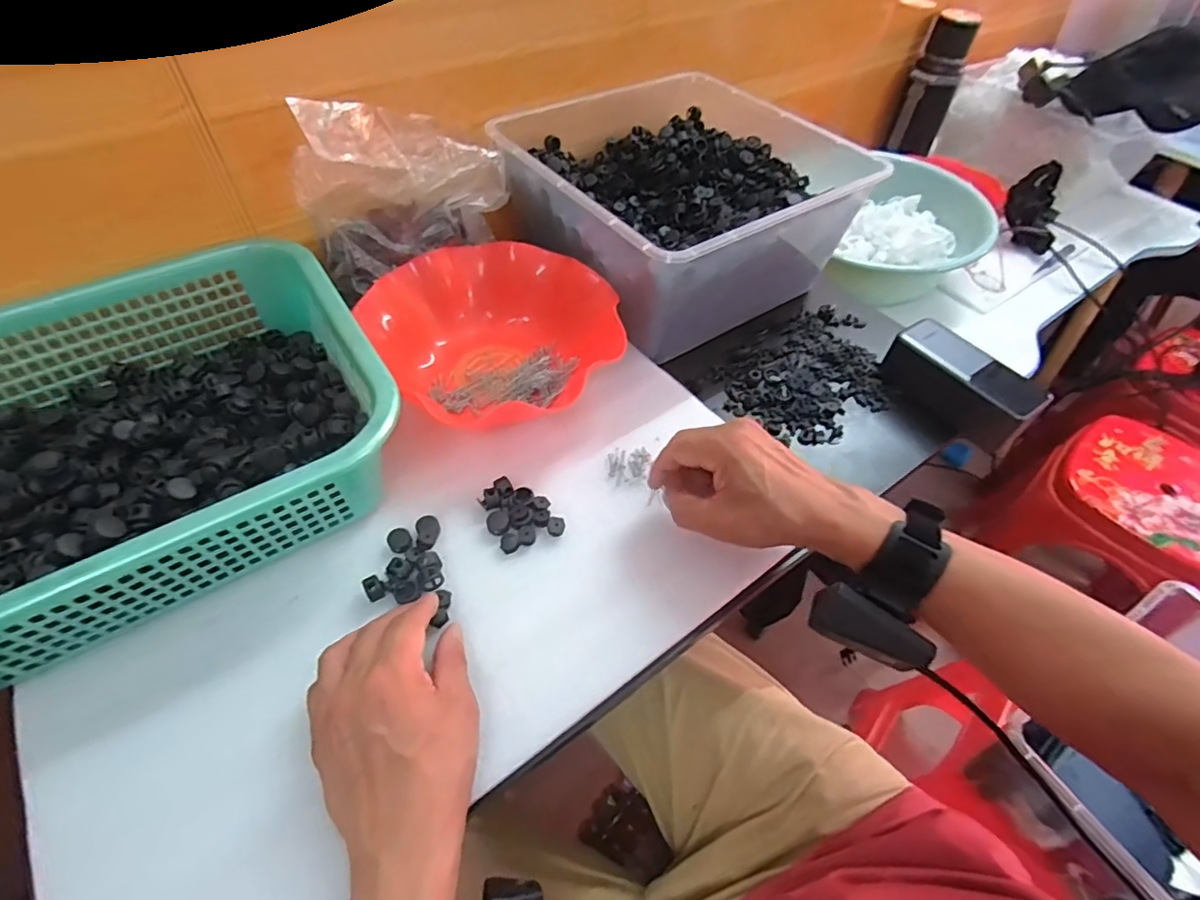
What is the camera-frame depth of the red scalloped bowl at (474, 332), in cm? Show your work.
Edge pixels: (360, 327), (624, 327)
True size across the view ≈ 24.5 cm
Size in the image = 624 − 360 = 264 px
Focal length ≈ 570 px
Distance = focal length × true size / size in the image = 570 × 24.5 / 264 = 52.9 cm
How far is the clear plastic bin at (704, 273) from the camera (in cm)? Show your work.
Edge pixels: (487, 124), (891, 170)
True size across the view ≈ 43.9 cm
Size in the image = √((891 − 487)² + (170 − 124)²) = 407 px
Distance = focal length × true size / size in the image = 570 × 43.9 / 407 = 61.5 cm
